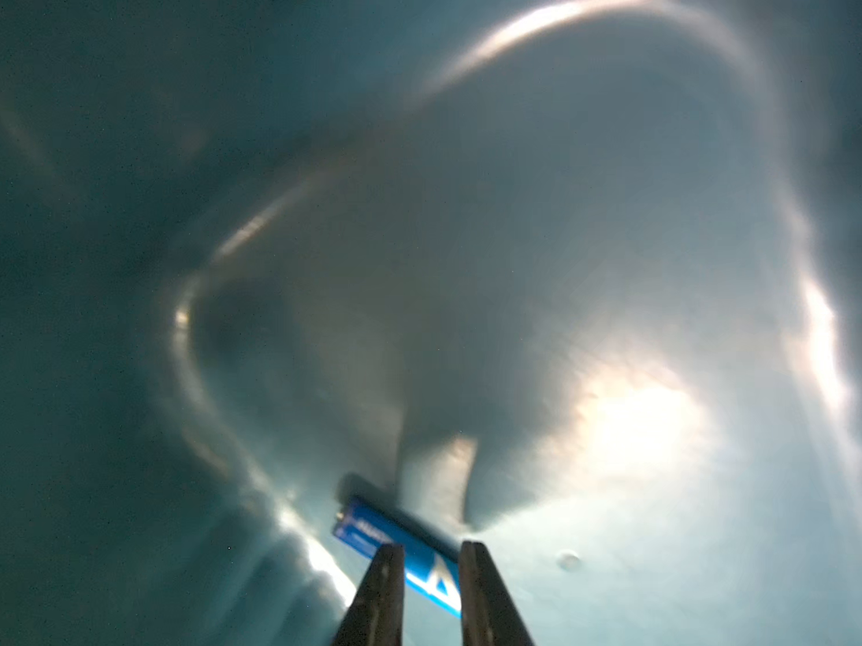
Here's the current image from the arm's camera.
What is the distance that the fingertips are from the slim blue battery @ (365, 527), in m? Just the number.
0.021
